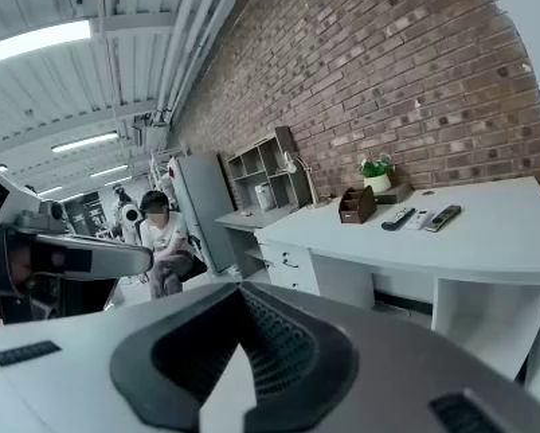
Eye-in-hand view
pixel of the container ... 357,205
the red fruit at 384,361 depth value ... Not in the image.
